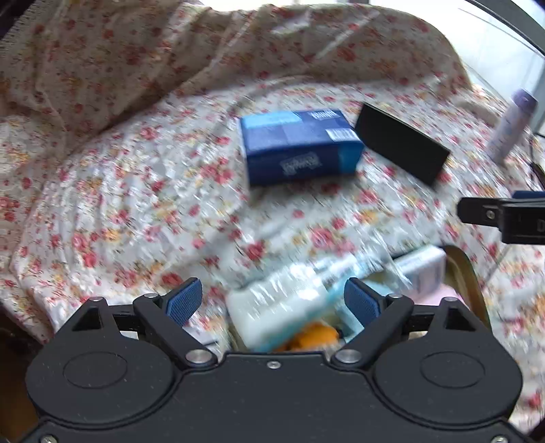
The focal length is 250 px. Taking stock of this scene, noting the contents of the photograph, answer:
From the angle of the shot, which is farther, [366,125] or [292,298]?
[366,125]

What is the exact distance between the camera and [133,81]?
435 mm

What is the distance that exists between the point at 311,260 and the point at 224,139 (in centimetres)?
24.3

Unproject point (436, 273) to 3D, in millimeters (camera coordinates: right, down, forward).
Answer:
(185, 59, 246)

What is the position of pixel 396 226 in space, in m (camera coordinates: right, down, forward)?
(0.158, 0.006, 0.307)

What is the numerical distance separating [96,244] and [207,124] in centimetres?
27.7

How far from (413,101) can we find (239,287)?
56.9 centimetres

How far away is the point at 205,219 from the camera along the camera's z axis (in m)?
0.309

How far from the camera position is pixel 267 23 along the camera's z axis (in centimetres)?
44.8

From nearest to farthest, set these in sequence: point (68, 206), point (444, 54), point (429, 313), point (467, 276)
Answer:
point (429, 313) → point (467, 276) → point (68, 206) → point (444, 54)

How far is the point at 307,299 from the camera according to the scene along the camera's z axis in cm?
21.3

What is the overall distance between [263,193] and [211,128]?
0.601ft

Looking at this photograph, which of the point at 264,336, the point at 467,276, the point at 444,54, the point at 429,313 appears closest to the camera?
the point at 429,313

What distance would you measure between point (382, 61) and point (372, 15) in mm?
127

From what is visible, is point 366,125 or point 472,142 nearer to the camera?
point 366,125

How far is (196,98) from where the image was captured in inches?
19.09

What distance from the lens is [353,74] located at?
1.725 feet

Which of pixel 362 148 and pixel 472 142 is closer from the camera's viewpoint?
pixel 362 148

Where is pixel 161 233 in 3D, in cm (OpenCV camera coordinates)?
(-14.5, 1.5, 29.9)

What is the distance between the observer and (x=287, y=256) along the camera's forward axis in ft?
0.939

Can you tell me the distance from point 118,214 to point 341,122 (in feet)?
1.114

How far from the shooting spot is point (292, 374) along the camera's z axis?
0.179 ft

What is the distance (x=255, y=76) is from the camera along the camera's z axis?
1.700ft
